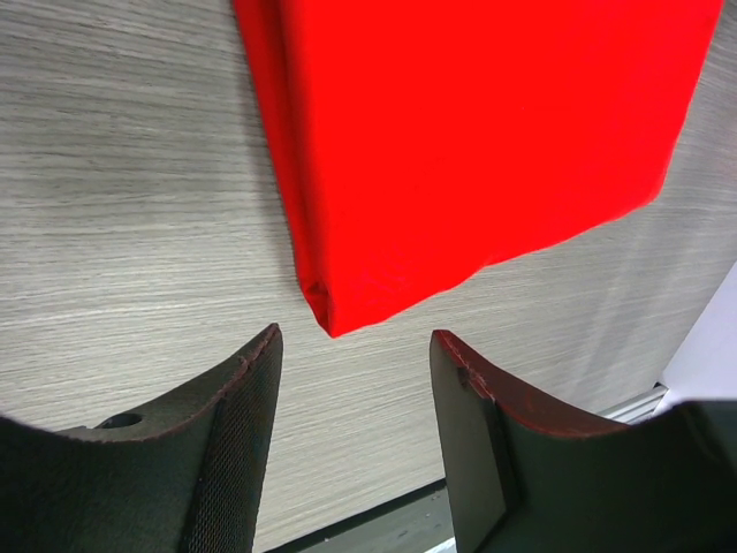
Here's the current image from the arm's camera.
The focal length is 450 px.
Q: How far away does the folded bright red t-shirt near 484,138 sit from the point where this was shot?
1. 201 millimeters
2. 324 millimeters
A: 1. 201 millimeters
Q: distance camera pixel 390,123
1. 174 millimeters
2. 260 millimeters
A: 1. 174 millimeters
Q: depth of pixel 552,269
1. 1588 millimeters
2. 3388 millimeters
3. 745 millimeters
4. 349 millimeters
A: 4. 349 millimeters
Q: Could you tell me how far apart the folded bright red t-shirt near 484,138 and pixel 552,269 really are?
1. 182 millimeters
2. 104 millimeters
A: 1. 182 millimeters
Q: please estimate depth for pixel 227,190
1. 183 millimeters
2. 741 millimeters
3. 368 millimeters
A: 1. 183 millimeters
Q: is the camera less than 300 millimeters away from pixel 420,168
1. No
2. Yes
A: 2. Yes
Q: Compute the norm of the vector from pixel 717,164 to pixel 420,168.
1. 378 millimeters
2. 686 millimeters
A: 1. 378 millimeters
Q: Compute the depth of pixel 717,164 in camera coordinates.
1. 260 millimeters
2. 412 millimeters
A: 2. 412 millimeters
